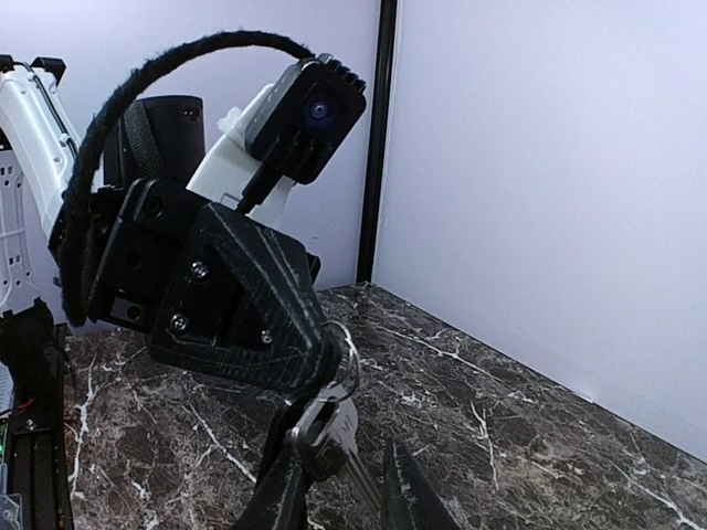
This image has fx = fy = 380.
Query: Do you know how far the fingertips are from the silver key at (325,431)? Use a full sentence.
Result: The straight-line distance between the gripper tips and the silver key at (325,431) is 0.5 in.
